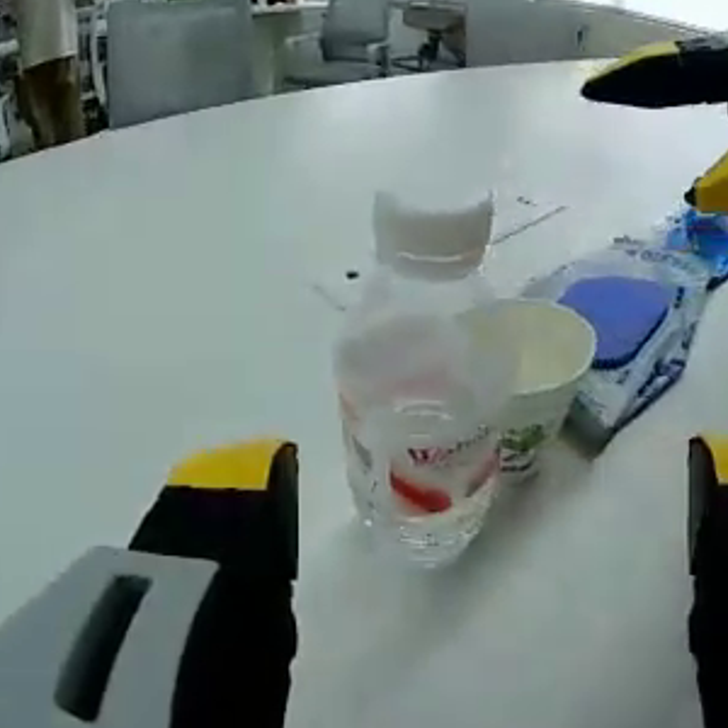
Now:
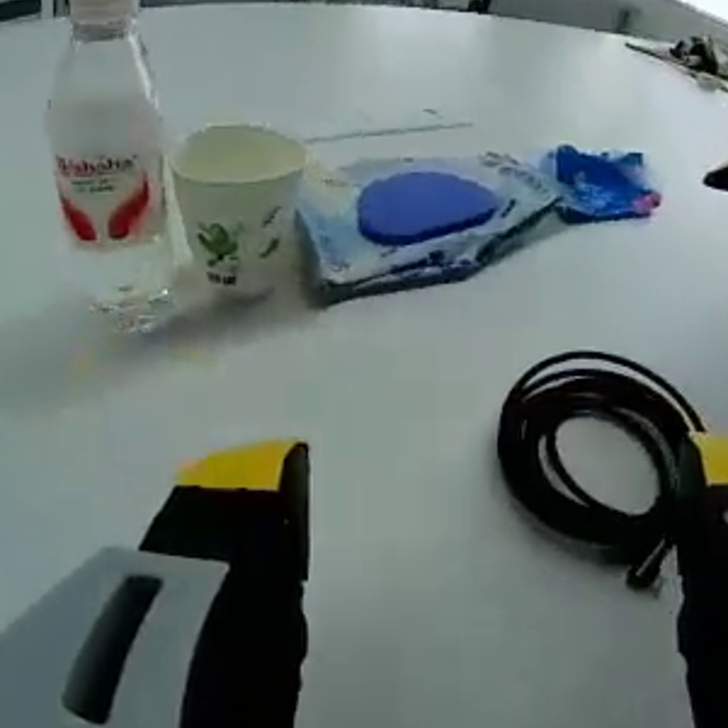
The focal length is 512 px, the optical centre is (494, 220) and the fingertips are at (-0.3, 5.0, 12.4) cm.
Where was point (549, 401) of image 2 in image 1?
out of view
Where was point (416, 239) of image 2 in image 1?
[635, 353]
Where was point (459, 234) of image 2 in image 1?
[659, 335]
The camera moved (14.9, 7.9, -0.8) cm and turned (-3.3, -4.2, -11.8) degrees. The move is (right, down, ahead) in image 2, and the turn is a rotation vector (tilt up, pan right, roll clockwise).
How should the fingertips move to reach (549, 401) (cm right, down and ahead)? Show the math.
In image 1: out of view, so can't triangulate
Depth ≈ 24.4 cm
Right of the camera ≈ 2.8 cm
Down from the camera ≈ 9.1 cm
Offset = (right, down, depth) − fingertips = (2.8, 9.1, 24.4) − (-0.3, 5.0, 12.4) = (3.1, 4.1, 12.0) cm
Between the fingers? no
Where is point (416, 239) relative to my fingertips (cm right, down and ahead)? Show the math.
In image 1: (635, 353)
Lens distortion: small
Corrected for the turn = (635, 353) rotated by (3.3, 4.2, 11.8) degrees = (646, 354)
Disparity in x = 646 − 416 = 230 px
Pixels from centre = 646 − 494 = 152 px
Depth = (focal length × move right − pixels from centre × move ahead) / disparity = (512 × 14.9 − 152 × (-0.8)) / 230 = (7628.8 − (-121.6)) / 230 = 7750.4 / 230 = 33.7 cm
Right of the camera = (x − centre x) × depth / focal length = (416 − 494) × 33.7 / 512 = -5.1 cm
Down from the camera = (y − centre y) × depth / focal length = (239 − 220) × 33.7 / 512 = 1.3 cm
Offset = (right, down, depth) − fingertips = (-5.1, 1.3, 33.7) − (-0.3, 5.0, 12.4) = (-4.8, -3.7, 21.3) cm
Between the fingers? no
